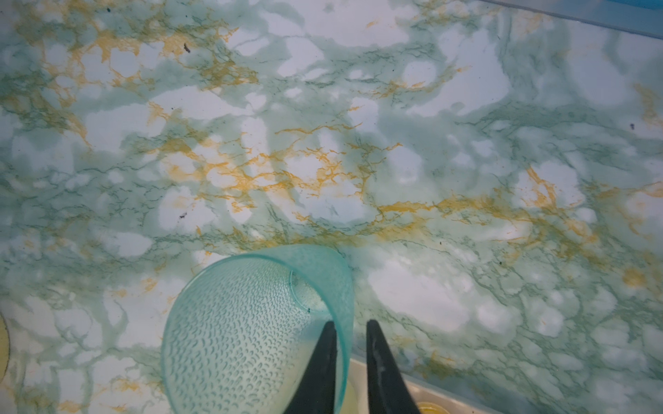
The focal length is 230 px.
[request] Need to know the nearer one: the surface at [438, 237] or the surface at [136, 296].
[reply] surface at [438, 237]
[request] Please identify which of the surface at [190, 262] and the surface at [602, 267] is nearest the camera.
[reply] surface at [602, 267]
[request] What's the distance to the surface at [314, 306] from the camera position? Give it in centimeters.
[reply] 20.6
